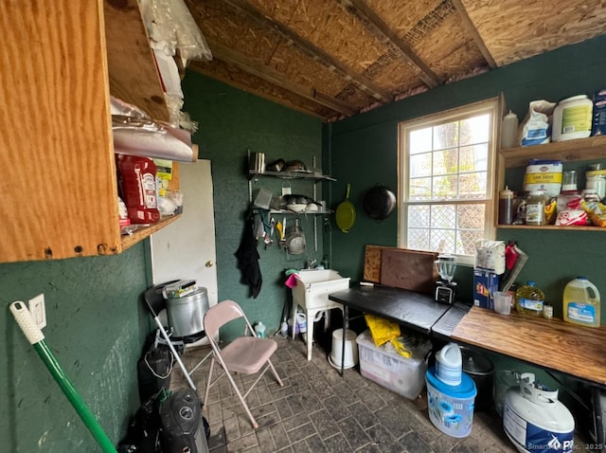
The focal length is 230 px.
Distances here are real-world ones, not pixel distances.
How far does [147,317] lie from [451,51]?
3196 mm

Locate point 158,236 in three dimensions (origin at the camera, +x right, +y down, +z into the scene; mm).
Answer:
(-1352, 93, 2162)

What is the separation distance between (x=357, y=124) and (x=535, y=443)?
278cm

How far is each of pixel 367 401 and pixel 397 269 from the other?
1.13 metres

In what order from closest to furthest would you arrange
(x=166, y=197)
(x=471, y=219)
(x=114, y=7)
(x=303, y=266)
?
(x=114, y=7)
(x=166, y=197)
(x=471, y=219)
(x=303, y=266)

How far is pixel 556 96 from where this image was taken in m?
1.52

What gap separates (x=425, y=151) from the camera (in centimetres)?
218

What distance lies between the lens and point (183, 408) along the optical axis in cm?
110

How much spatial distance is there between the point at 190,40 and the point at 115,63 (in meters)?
0.39

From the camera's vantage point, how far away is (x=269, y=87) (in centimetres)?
236

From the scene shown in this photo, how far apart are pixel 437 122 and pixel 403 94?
434 millimetres

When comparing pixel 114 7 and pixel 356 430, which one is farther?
pixel 356 430

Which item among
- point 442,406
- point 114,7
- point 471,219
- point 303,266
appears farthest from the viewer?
point 303,266

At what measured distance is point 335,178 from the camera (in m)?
2.83

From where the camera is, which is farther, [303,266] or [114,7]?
[303,266]

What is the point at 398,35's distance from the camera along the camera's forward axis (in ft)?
5.00

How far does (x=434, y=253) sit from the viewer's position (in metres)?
2.09

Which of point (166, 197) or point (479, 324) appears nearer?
point (166, 197)

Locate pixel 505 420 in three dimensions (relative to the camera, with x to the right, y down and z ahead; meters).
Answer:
(1.26, 1.21, 1.44)

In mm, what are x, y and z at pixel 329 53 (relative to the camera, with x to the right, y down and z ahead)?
(198, -1315, 1758)

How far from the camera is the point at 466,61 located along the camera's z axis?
1.73 metres

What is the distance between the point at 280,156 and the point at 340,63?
1103 mm

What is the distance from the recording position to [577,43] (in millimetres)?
1428
